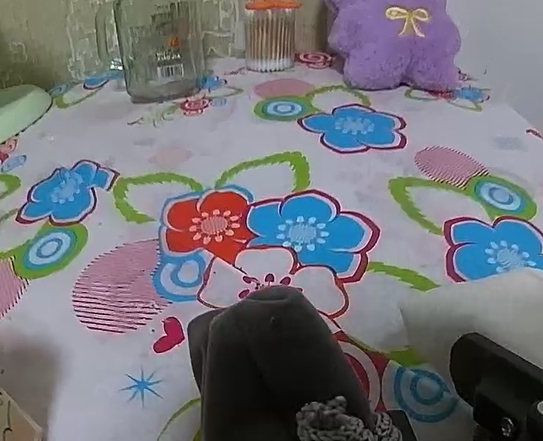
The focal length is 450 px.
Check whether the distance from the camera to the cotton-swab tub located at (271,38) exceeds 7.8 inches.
yes
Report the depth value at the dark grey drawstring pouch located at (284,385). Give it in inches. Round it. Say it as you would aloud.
three inches
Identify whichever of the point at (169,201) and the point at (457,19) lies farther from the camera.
the point at (457,19)
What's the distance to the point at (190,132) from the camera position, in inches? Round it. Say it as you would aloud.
fourteen inches
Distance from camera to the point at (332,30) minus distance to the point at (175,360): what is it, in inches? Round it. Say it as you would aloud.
ten inches
